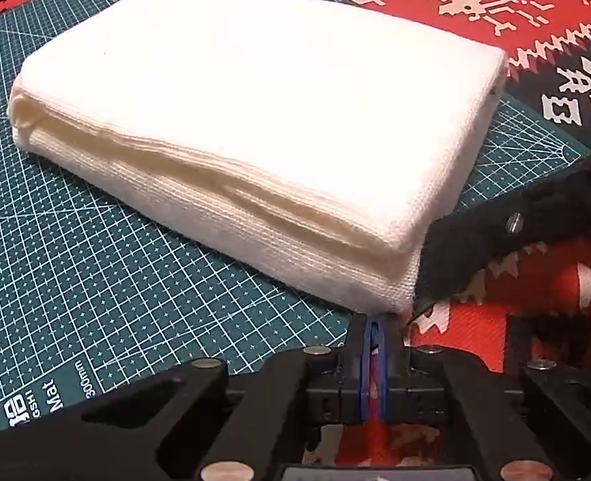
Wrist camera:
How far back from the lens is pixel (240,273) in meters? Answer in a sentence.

Its depth is about 0.196m.

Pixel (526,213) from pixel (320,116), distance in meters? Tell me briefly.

Looks like 0.087m.

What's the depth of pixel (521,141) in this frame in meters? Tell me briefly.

Maybe 0.227m.

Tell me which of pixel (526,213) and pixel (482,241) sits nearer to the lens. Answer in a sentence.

I'd say pixel (526,213).

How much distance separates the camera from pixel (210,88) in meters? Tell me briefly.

0.195m or so.

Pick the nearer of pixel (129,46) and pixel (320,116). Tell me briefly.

Looks like pixel (320,116).

